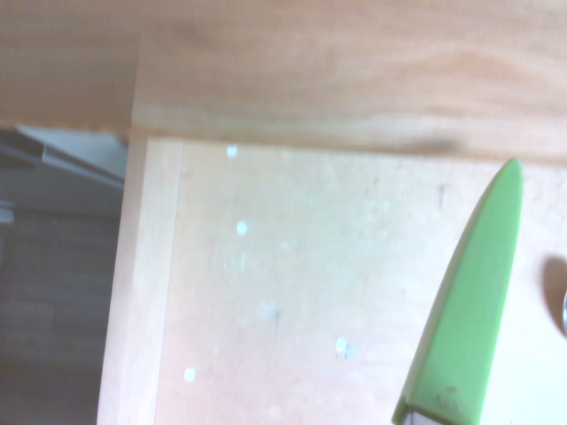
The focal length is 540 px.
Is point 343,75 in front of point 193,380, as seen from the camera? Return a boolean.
true
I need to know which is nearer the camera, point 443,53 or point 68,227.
point 443,53
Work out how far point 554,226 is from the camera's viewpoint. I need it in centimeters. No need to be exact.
42 centimetres
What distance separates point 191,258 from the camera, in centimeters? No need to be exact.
43 centimetres
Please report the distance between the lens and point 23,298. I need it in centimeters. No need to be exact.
117 centimetres
